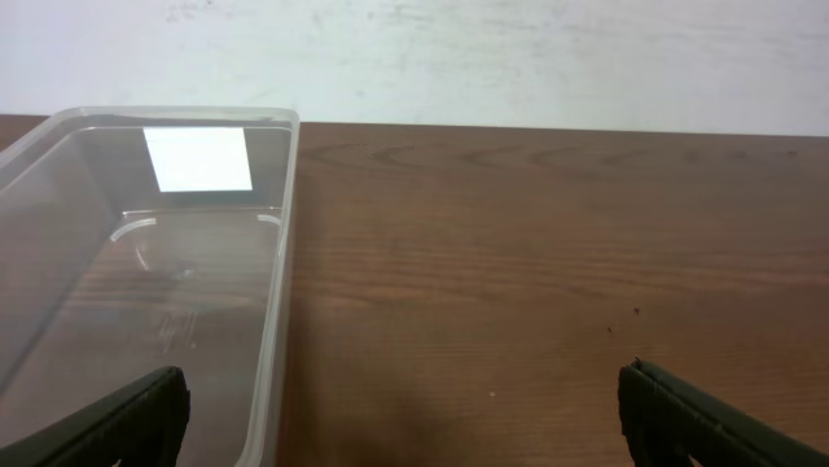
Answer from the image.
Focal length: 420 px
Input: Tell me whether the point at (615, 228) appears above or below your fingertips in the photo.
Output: above
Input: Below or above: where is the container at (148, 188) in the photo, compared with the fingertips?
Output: above
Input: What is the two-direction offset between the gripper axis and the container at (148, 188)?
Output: left by 24.5 cm and down by 5.8 cm
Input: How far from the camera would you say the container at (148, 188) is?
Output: 37.9 cm
